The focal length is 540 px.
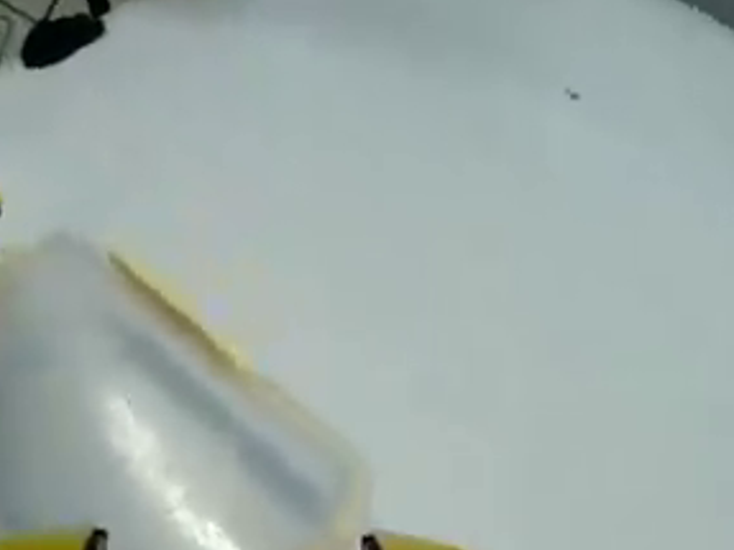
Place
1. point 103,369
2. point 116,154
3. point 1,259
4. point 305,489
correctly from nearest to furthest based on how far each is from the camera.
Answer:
point 305,489 < point 103,369 < point 1,259 < point 116,154

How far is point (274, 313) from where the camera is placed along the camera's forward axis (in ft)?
0.880

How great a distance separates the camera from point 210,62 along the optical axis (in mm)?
443

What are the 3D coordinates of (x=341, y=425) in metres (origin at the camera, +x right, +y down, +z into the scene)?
(-0.010, 0.066, 0.232)

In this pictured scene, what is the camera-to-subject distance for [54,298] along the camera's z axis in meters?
0.261

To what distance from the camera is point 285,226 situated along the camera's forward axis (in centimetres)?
30.9

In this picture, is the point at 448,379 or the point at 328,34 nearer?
the point at 448,379

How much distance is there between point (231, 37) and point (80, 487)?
434 millimetres

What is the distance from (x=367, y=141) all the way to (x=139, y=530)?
0.925 ft

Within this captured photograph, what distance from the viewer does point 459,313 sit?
10.93 inches

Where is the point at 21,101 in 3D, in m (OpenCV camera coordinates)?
(-0.306, -0.168, 0.405)

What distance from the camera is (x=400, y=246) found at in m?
0.305

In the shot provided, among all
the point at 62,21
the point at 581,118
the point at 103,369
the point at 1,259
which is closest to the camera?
the point at 103,369

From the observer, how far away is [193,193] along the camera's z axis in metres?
0.324

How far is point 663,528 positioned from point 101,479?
26.1 cm

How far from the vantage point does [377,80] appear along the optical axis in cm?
42.8

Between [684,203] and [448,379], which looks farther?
[684,203]

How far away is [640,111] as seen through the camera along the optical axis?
1.462ft

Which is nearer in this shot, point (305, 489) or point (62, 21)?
point (305, 489)

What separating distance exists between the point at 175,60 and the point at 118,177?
0.578 ft

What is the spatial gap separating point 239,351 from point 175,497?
77mm

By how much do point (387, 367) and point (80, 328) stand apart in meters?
0.158

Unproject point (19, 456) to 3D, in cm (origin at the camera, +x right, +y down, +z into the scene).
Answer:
(-15.6, 8.5, 20.1)
